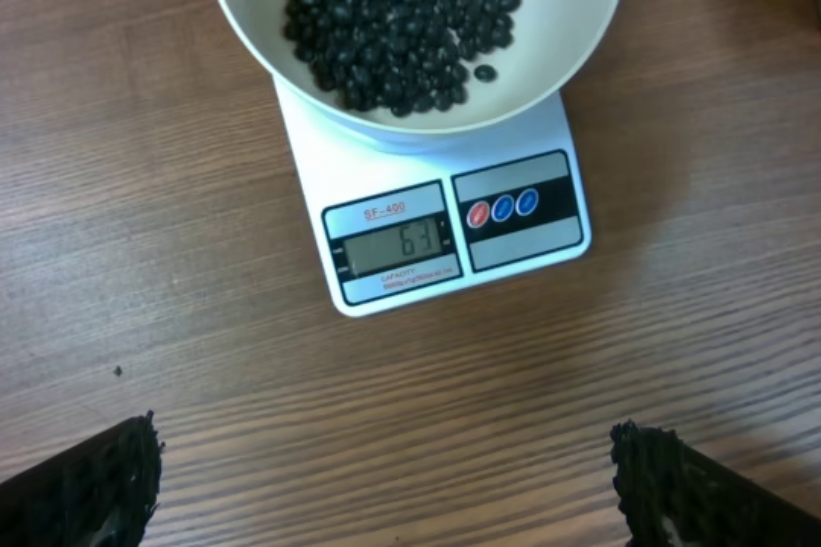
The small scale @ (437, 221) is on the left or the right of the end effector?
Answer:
right
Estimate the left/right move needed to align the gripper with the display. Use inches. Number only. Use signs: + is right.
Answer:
0.1
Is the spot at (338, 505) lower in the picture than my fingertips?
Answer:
yes
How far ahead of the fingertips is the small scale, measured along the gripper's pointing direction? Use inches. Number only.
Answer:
7.3
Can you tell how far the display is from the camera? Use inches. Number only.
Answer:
10.7
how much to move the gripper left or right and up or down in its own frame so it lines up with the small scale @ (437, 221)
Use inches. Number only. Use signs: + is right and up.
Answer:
[0.8, -0.8]
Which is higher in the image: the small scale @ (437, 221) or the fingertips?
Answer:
the small scale @ (437, 221)
